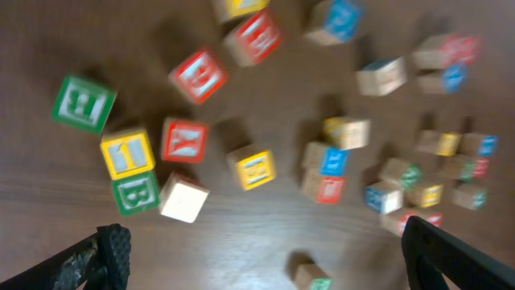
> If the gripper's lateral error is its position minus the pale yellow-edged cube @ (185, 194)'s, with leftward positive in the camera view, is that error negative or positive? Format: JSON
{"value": "negative"}
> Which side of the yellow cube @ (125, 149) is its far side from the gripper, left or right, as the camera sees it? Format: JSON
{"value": "left"}
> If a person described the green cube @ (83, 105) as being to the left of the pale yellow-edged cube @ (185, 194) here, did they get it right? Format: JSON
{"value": "yes"}
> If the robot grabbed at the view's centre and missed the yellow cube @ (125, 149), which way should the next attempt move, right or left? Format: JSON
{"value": "left"}
